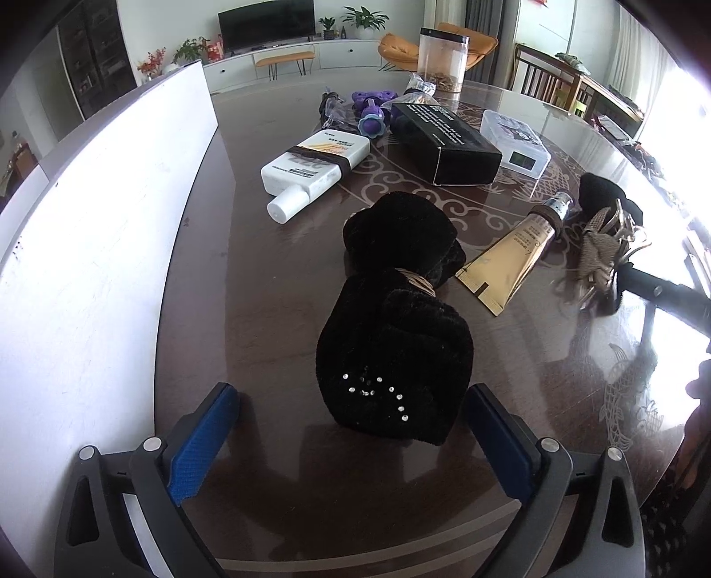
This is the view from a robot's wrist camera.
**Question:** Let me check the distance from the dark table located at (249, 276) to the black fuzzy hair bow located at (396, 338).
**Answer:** 9.5 cm.

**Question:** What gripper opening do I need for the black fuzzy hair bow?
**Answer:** 5.0 cm.

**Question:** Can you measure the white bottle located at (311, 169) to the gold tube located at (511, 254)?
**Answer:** 13.8 cm.

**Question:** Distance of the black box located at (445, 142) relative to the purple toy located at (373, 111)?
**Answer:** 10.3 cm.

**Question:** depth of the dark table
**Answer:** 14.5 cm.

